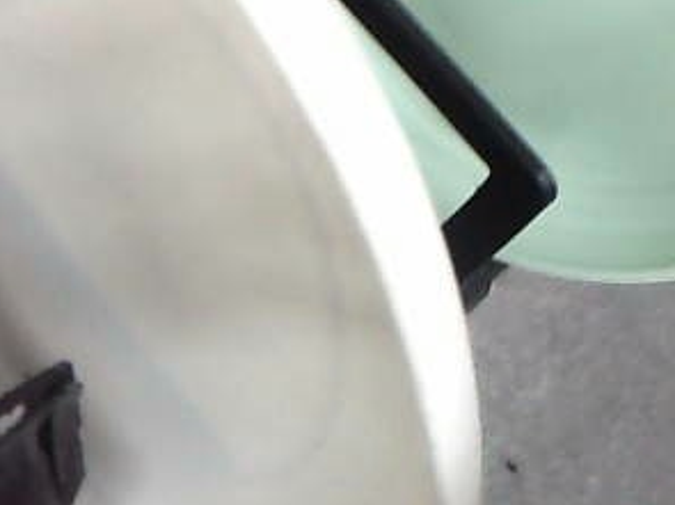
Measure the straight-line distance from pixel (481, 37) to pixel (284, 286). Answer in m. Answer in JSON.
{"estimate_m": 0.141}

Using depth, how far is pixel (342, 39) from pixel (344, 147) in m? Answer in JSON.
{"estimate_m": 0.015}

Depth to pixel (319, 211), please. Answer in m. Answer in JSON.
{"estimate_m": 0.155}

Report the depth value at pixel (344, 147). Answer in m. Answer in JSON.
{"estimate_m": 0.115}

